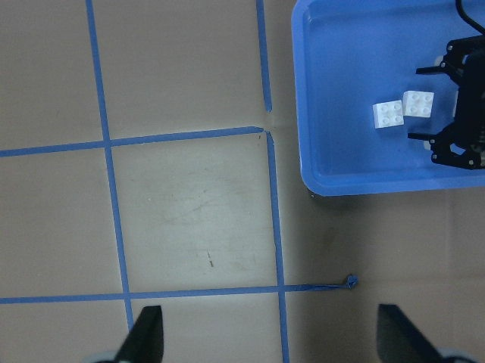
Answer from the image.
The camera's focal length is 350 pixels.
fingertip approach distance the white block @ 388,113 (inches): 12.5
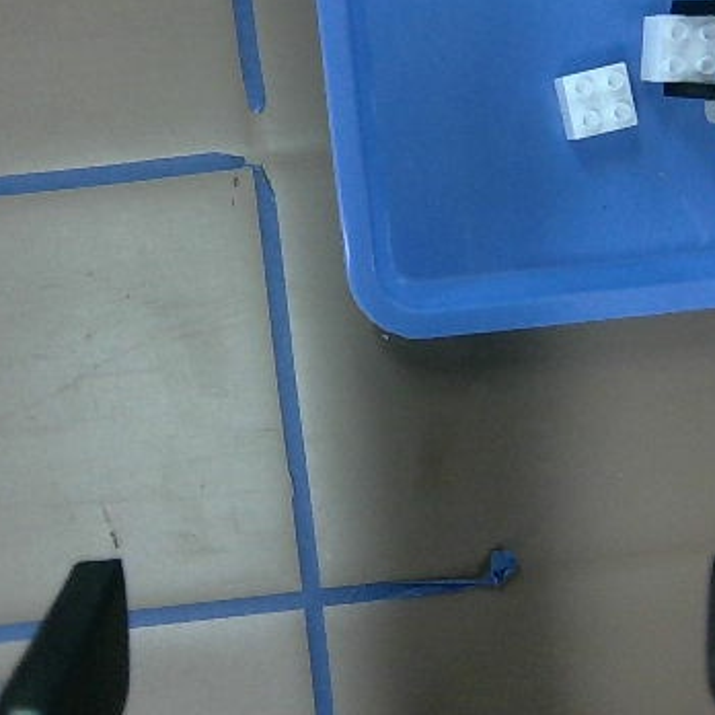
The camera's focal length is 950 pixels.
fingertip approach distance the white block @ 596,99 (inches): 12.8
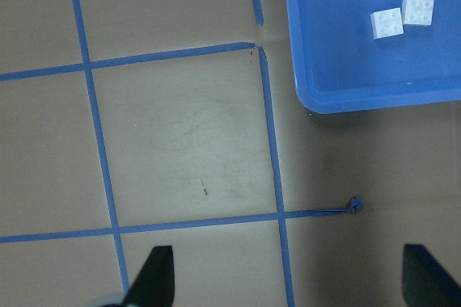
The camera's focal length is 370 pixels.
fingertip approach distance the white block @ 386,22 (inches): 12.6
